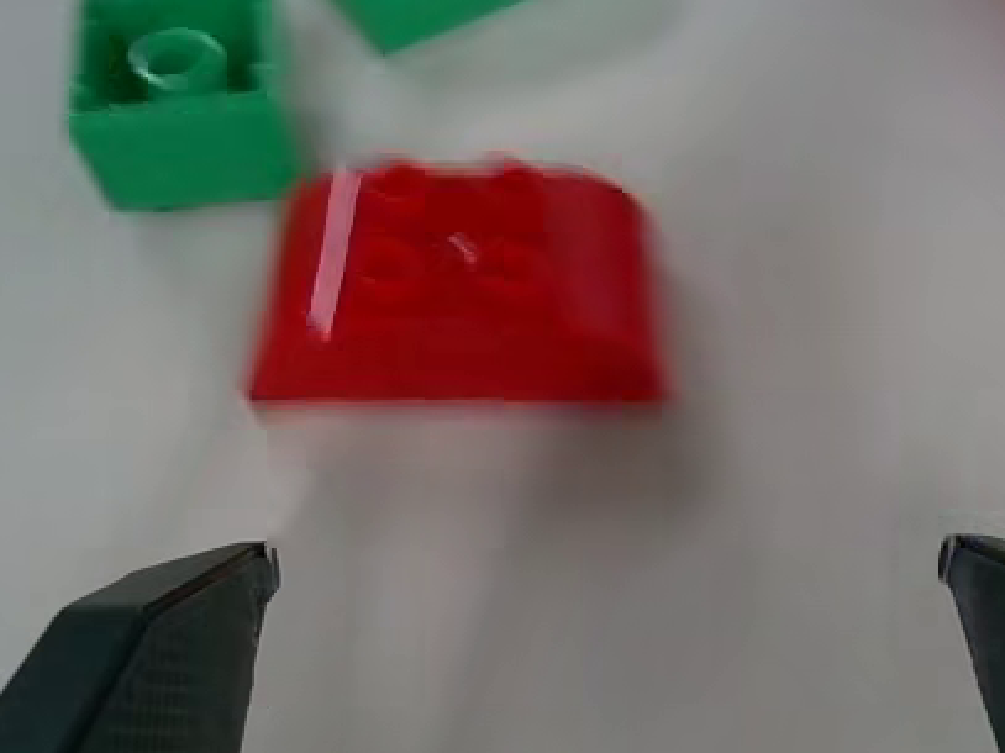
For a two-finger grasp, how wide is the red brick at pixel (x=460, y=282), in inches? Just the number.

1.4

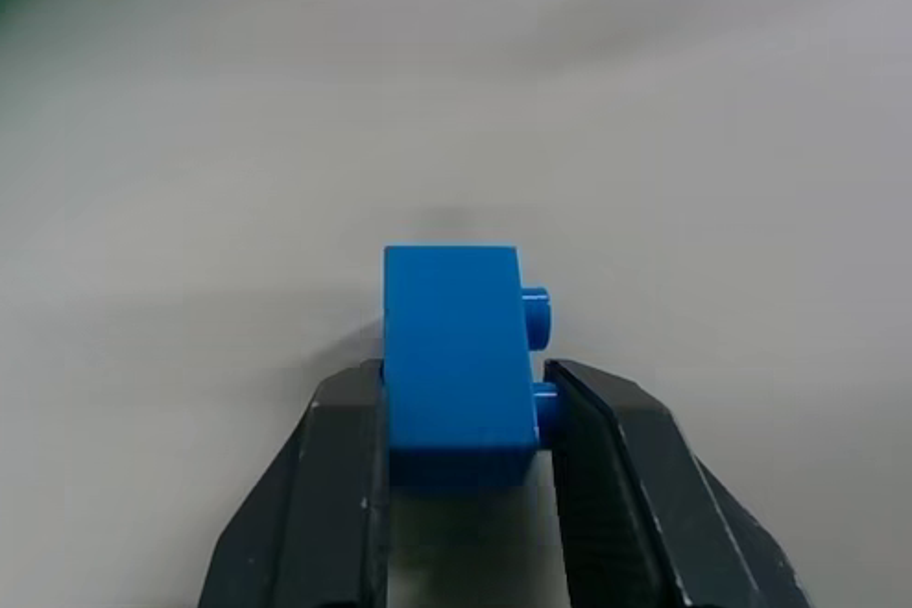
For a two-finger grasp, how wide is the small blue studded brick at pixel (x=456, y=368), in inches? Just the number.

0.7

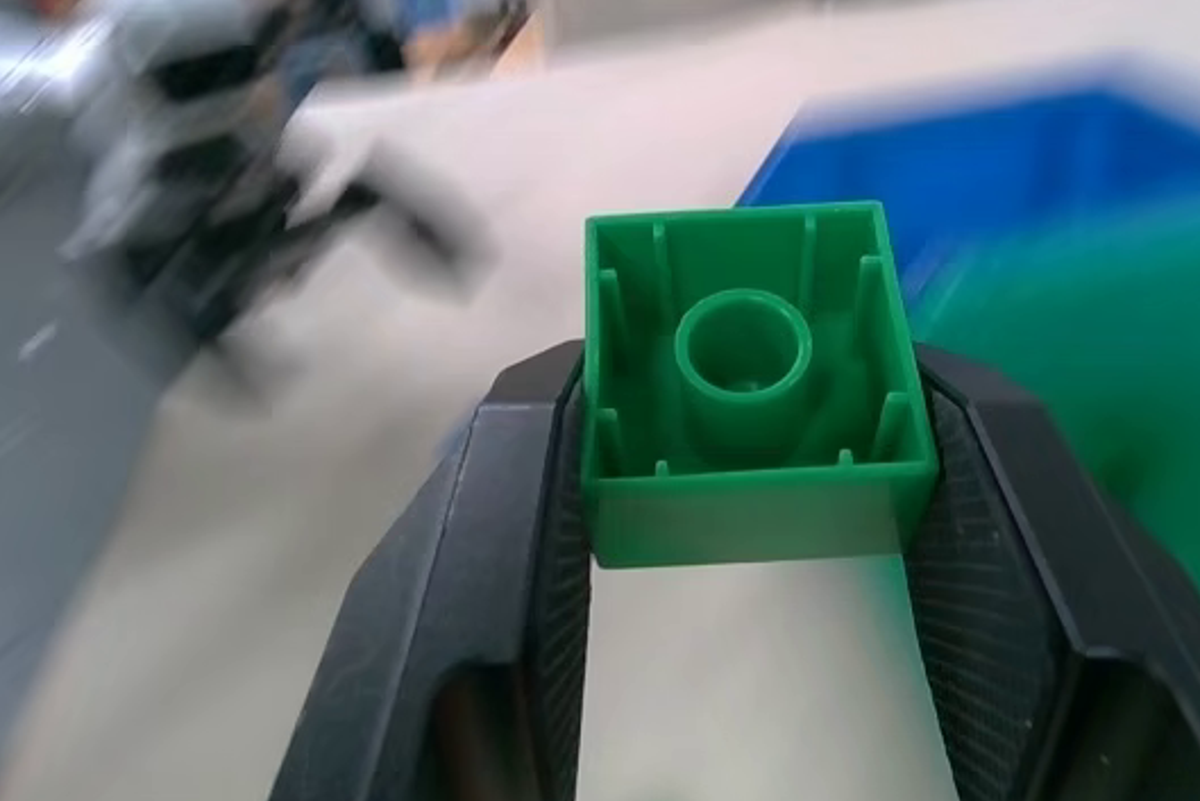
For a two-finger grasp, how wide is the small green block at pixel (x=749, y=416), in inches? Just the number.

1.2

